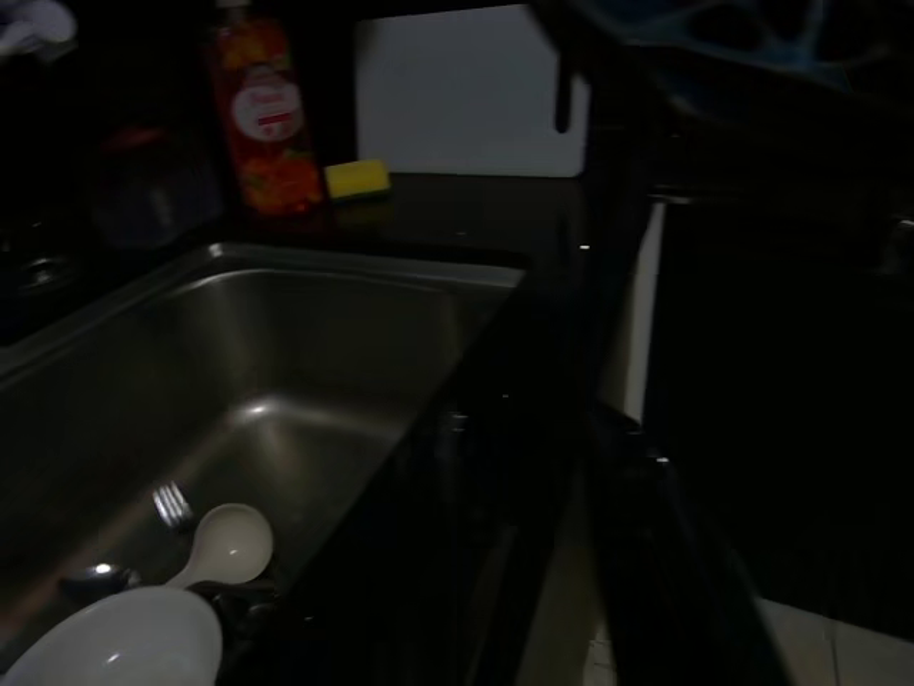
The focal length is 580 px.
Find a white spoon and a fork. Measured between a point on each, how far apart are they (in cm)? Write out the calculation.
White spoon: at (229, 540), depth ~ 50.8 cm
Fork: at (173, 503), depth ~ 55.3 cm
Difference across the image ~ 7.5 cm
Depth difference = 55.3 - 50.8 = 4.5 cm
Distance = sqrt(difference across the image**2 + depth difference**2) = sqrt(7.5**2 + 4.5**2) = 8.7 cm
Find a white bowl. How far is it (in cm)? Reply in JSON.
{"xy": [114, 643], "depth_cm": 43.9}
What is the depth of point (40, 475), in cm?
48.1
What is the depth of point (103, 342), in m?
0.516
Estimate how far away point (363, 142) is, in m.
0.749
